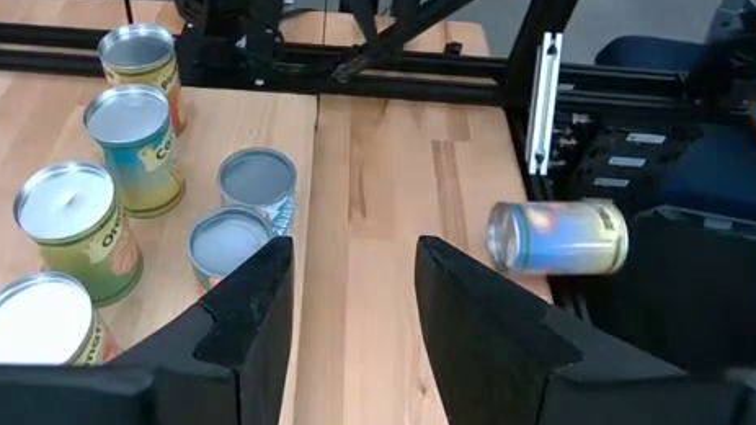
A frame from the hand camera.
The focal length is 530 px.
### Would light from a torch held at the silver-topped can at (126,115) have to travel right or left across the picture to reach the tomato can at (551,237)?
1) left
2) right
2

### With a barrier placed midway between the silver-topped can at (126,115) and the tomato can at (551,237), which side of it in the image, right or left, would the arm reach to grab the silver-topped can at (126,115)?
1) right
2) left
2

